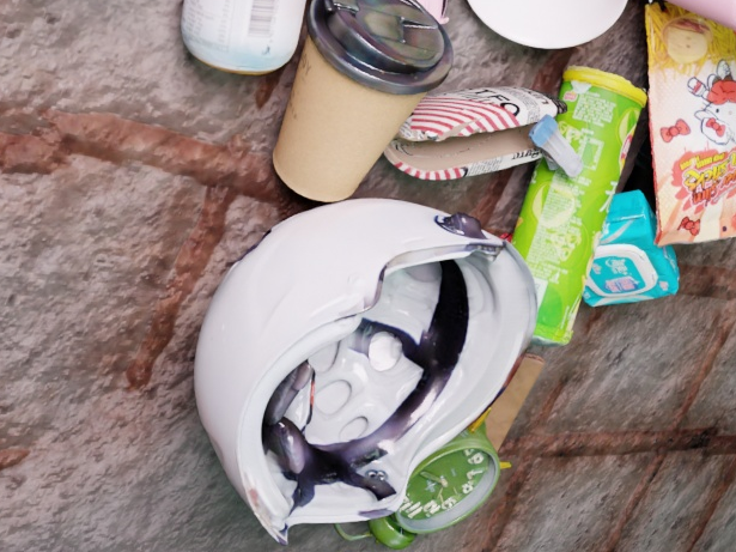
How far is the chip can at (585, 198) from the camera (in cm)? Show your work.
Edge pixels: (617, 74), (532, 342)
Real span parallel to the image plane ≈ 22.6 cm
Apparent span = sqrt((617 - 532)^2 + (342 - 74)^2) = 281 px
Focal length ≈ 1100 px
Depth = focal length * real span / apparent span = 1100 * 22.6 / 281 = 88.5 cm
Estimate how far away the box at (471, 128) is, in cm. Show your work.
Edge pixels: (383, 156), (575, 150)
Real span parallel to the image plane ≈ 14.3 cm
Apparent span = sqrt((575 - 383)^2 + (156 - 150)^2) = 192 px
Depth = focal length * real span / apparent span = 1100 * 14.3 / 192 = 81.9 cm
